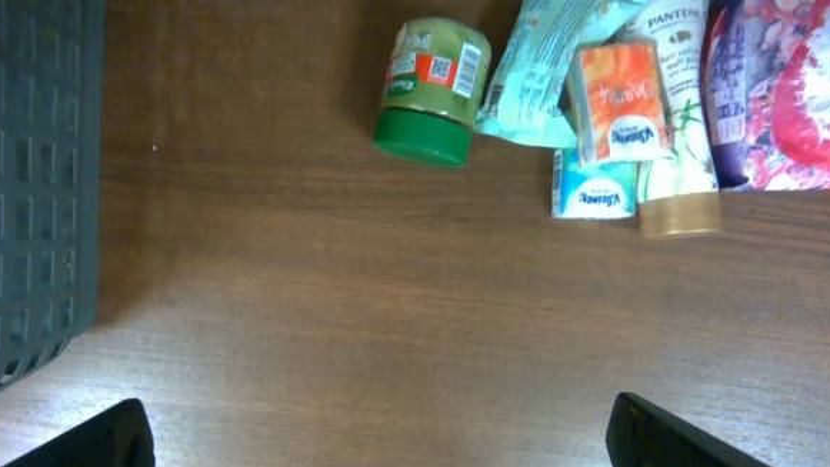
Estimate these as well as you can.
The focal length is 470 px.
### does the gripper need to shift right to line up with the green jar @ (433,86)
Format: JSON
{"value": true}

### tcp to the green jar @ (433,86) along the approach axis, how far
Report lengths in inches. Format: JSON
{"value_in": 9.6}

